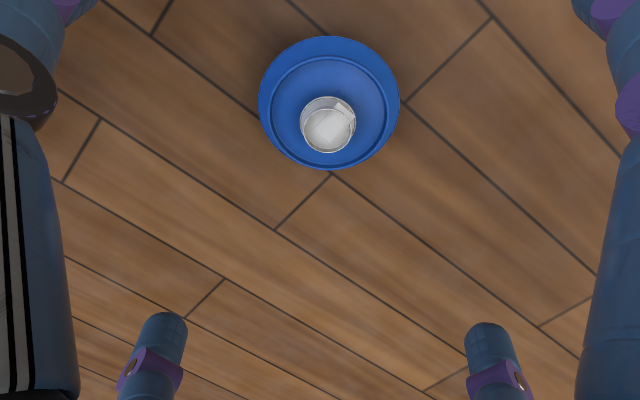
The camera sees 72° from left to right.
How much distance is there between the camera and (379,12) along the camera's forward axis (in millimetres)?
289

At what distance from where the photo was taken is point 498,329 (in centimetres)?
20.6

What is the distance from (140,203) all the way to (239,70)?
155 millimetres

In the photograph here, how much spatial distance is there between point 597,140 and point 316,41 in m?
0.230

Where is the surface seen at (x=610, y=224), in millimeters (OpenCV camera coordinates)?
(46, 4, 69)

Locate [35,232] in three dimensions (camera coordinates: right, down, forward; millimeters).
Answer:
(-41, 5, 63)

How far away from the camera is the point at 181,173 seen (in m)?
0.365

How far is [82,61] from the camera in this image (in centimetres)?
31.4

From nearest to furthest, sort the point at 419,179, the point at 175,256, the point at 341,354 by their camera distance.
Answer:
the point at 419,179, the point at 175,256, the point at 341,354

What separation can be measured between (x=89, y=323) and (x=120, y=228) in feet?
0.492

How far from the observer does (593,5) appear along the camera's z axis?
10.7 centimetres

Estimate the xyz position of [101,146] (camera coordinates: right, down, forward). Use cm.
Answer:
(-17.6, -4.3, 35.3)

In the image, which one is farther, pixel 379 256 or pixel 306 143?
pixel 379 256

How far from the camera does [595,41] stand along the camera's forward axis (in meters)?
0.295

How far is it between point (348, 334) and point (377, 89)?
0.957 feet

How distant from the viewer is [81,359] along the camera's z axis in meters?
0.516

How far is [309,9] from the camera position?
0.290 metres

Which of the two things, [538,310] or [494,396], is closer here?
[494,396]

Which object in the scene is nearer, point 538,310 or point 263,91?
point 263,91

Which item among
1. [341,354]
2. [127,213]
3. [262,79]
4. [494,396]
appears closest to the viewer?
[494,396]

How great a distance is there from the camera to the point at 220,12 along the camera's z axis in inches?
11.51

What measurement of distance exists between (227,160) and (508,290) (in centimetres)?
29.5

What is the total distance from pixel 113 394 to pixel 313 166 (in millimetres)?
448
